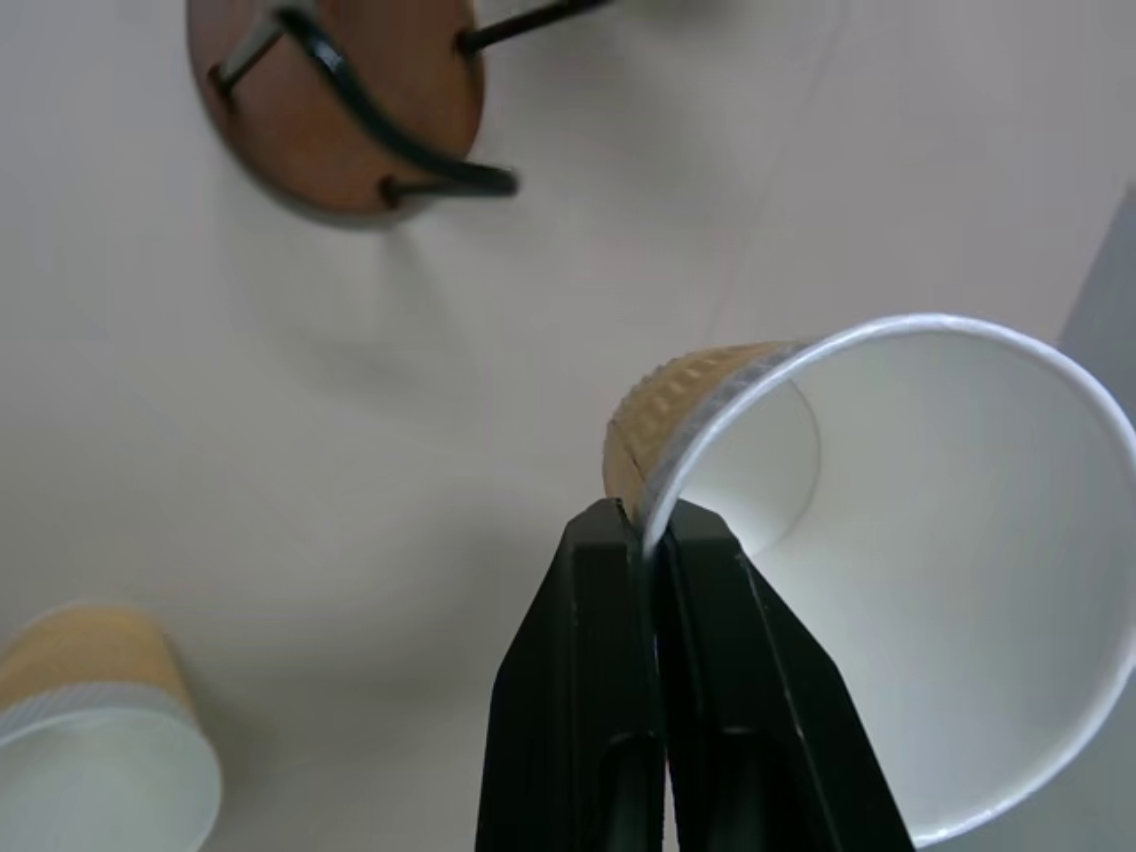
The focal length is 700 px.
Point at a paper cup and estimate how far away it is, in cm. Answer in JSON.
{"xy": [945, 575], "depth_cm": 11.9}
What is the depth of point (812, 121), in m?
0.40
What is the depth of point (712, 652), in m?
0.07
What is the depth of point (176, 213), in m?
0.24
